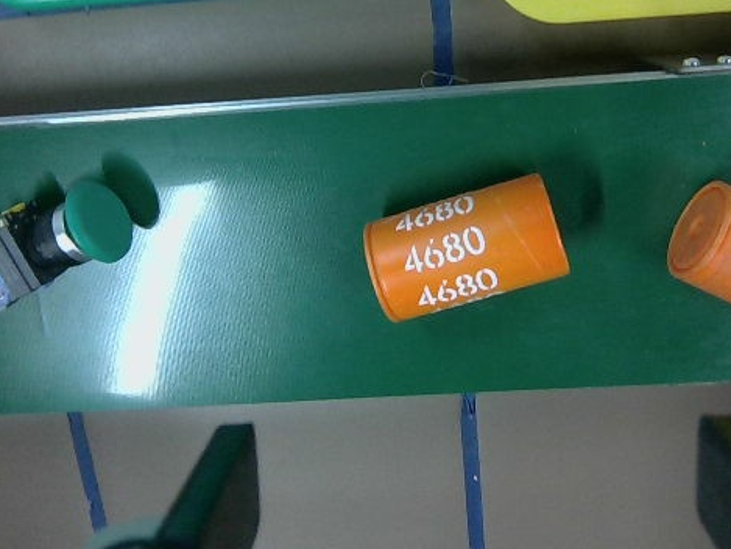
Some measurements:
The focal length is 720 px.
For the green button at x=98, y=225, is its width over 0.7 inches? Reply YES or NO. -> YES
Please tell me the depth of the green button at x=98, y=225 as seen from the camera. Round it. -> 13 inches
